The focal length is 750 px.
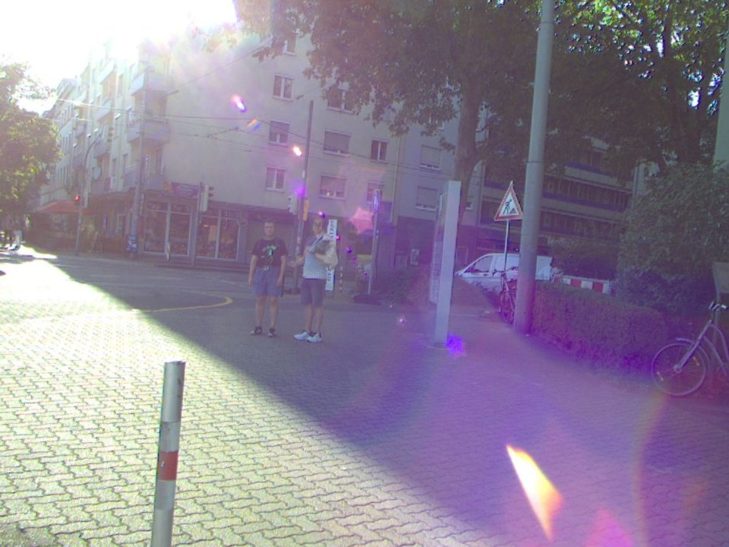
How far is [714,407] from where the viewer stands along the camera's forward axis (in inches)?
321

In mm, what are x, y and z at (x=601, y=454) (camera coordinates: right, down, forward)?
(1871, 1375, 5840)

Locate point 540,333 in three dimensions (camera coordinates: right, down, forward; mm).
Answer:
(3191, 1054, 13498)

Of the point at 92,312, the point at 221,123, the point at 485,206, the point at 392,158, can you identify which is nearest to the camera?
the point at 92,312

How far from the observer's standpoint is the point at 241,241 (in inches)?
1800

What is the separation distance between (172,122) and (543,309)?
114 feet

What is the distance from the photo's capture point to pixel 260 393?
22.7ft

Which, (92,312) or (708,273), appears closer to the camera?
(708,273)

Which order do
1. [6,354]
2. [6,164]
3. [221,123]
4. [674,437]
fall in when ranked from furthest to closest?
[221,123], [6,164], [6,354], [674,437]

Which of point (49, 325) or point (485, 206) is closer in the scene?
point (49, 325)

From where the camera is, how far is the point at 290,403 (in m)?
6.65

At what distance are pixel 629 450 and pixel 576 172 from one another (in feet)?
193

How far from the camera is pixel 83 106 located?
6703 centimetres

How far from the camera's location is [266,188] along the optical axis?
1838 inches

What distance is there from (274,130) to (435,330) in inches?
1381

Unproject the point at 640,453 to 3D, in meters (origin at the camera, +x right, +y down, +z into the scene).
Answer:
(2.21, 1.38, 5.92)

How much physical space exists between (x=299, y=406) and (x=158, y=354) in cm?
260

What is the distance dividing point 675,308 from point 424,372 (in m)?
3.32

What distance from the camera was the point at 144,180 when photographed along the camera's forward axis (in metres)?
41.1

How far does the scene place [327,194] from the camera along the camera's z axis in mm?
52263

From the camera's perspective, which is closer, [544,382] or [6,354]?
[6,354]

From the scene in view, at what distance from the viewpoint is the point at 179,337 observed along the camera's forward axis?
32.6 ft

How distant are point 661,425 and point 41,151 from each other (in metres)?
40.1
